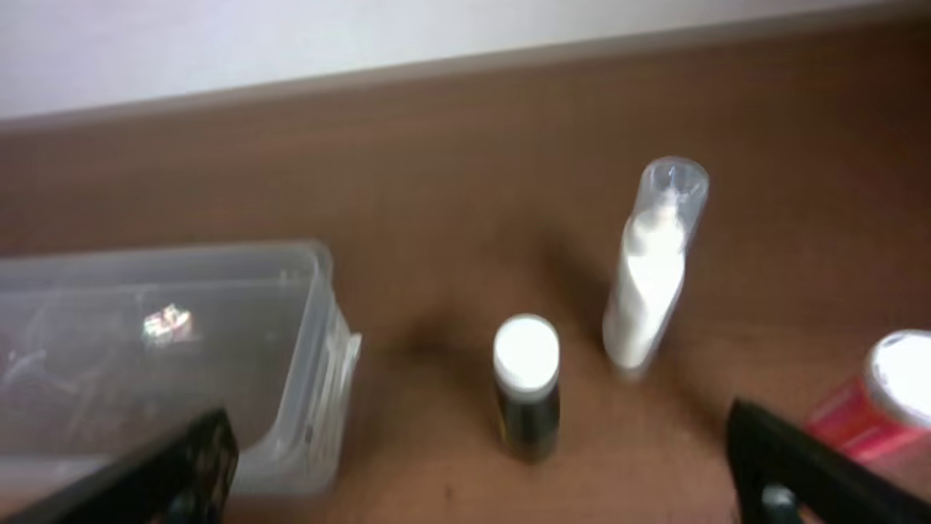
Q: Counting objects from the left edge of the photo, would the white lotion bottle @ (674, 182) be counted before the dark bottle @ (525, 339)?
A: no
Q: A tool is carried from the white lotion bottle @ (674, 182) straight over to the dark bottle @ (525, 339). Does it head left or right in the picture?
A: left
